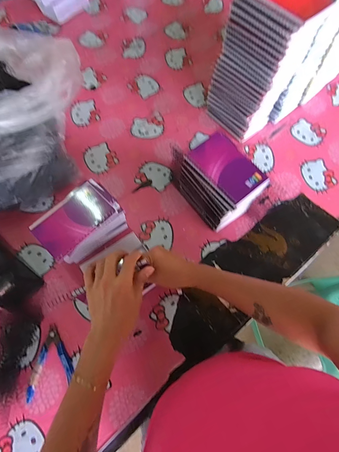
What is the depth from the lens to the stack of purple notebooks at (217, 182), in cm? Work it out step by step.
Edge pixels: (193, 148), (246, 211)
Real size across the line of sight ≈ 16.3 cm
Size in the image = √((246 − 193)² + (211 − 148)²) = 82 px
Focal length ≈ 260 px
Distance = focal length × real size / size in the image = 260 × 16.3 / 82 = 51.7 cm
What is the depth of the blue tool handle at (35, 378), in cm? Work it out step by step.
Edge pixels: (45, 346), (26, 403)
Real size across the line of sight ≈ 10.6 cm
Size in the image = √((45 − 26)² + (403 − 346)²) = 60 px
Distance = focal length × real size / size in the image = 260 × 10.6 / 60 = 45.9 cm
